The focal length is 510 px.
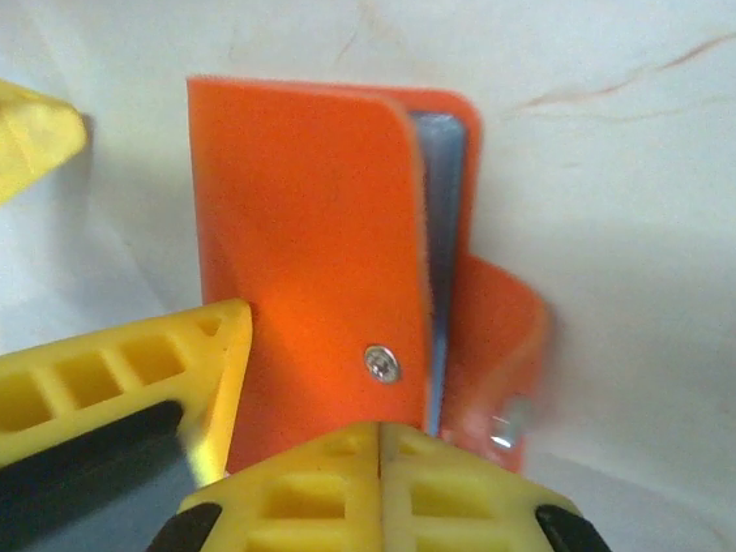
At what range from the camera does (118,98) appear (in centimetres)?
15.5

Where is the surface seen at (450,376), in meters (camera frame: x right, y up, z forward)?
(0.018, -0.022, 0.111)

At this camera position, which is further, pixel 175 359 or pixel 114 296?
pixel 114 296

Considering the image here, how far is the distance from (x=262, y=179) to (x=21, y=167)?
0.10m

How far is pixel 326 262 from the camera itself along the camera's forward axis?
3.98 inches

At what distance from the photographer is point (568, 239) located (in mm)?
90

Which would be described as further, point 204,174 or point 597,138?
point 204,174

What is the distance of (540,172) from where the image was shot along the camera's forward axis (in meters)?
0.09

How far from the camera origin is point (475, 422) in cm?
11.1

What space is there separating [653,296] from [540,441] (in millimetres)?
38

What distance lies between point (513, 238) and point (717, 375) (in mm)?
40

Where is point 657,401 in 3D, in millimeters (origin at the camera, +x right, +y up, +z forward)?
(51, -22, 89)

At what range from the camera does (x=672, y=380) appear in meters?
0.09

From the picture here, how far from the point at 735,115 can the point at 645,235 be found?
0.069 feet

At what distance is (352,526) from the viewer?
2.40 inches

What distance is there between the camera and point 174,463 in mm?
89

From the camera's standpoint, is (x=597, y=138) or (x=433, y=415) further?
(x=433, y=415)
